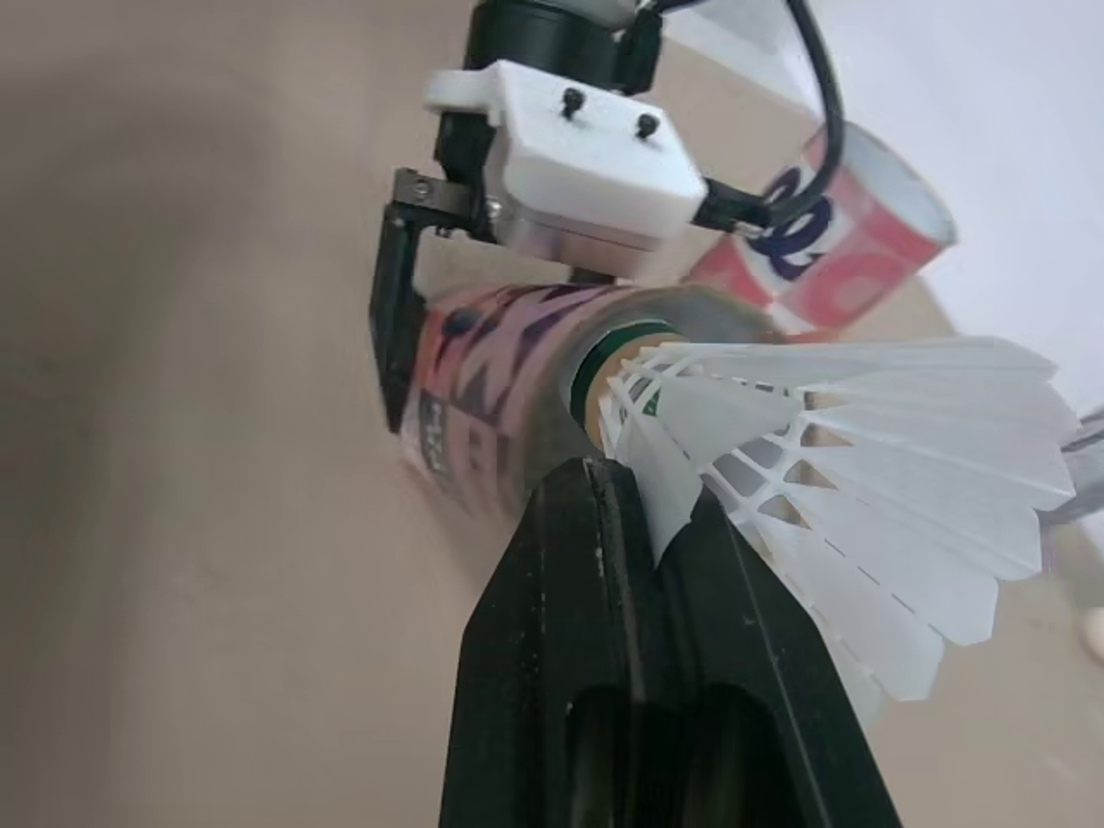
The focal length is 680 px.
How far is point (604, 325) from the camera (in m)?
0.115
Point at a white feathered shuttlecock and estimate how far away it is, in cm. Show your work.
Position in the image: (887, 473)
Edge pixels: (712, 345), (1004, 579)
Apparent size = √((1004 - 712)² + (579 - 345)²) = 374 px
Physical size ≈ 5.8 cm
Depth = focal length × physical size / apparent size = 680 × 5.8 / 374 = 10.5 cm
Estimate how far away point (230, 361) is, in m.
0.233
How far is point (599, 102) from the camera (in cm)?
15.6
